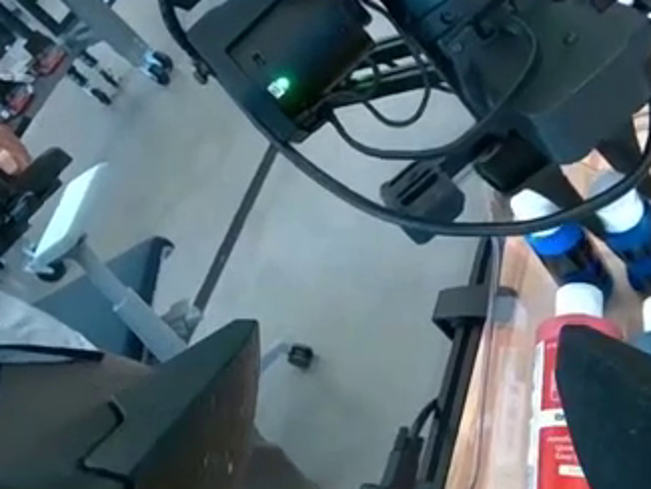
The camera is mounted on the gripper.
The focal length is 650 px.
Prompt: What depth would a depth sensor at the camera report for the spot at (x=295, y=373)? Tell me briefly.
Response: 5.6 feet, roughly.

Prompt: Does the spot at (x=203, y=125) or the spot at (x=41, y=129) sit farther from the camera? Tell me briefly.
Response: The spot at (x=41, y=129), I'd say.

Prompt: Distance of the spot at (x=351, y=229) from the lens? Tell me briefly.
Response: Looks like 6.3 feet.

